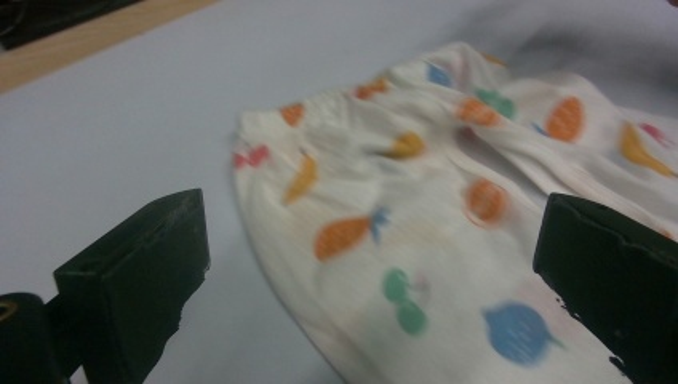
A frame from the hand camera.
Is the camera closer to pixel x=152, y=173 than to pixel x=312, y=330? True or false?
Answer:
False.
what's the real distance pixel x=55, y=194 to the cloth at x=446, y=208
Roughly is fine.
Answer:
22 centimetres.
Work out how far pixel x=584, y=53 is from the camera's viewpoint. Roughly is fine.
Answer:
30 centimetres.
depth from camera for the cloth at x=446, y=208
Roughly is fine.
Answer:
20 centimetres.
